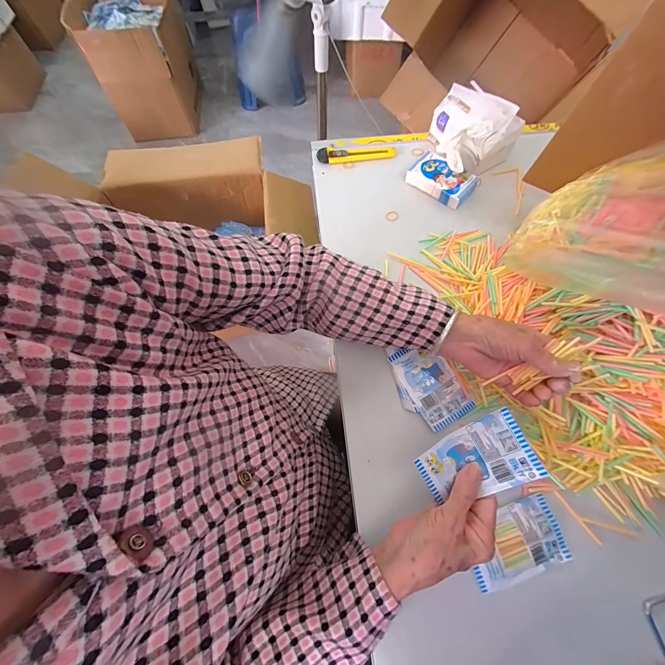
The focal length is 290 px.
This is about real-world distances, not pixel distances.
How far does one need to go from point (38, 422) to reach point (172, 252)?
129 millimetres

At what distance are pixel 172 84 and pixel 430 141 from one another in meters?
1.359

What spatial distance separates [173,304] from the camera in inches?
8.54

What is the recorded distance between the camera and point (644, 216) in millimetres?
374

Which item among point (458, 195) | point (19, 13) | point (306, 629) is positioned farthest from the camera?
point (19, 13)

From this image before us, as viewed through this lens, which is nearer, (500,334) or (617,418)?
(500,334)

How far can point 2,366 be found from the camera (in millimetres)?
119

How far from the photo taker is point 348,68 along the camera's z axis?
1569mm

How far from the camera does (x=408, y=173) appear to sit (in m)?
0.521

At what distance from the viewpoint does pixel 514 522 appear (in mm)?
320

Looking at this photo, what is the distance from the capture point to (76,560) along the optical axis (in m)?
0.124

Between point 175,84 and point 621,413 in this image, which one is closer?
point 621,413

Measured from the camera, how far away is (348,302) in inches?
13.11

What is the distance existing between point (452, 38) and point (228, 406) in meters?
1.241

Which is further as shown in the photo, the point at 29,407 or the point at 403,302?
the point at 403,302

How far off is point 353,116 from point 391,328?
5.989ft

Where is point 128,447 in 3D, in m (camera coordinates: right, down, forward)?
(-0.106, 0.060, 0.153)

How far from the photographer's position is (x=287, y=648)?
259mm

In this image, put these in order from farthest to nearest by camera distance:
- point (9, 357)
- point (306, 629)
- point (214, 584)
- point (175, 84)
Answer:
point (175, 84)
point (306, 629)
point (214, 584)
point (9, 357)

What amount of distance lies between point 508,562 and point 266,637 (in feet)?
0.817

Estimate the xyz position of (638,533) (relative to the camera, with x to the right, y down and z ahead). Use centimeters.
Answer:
(33.3, 21.9, 32.1)

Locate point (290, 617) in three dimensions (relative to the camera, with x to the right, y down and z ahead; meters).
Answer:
(-0.038, 0.257, 0.266)

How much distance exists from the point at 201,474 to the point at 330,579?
183 mm
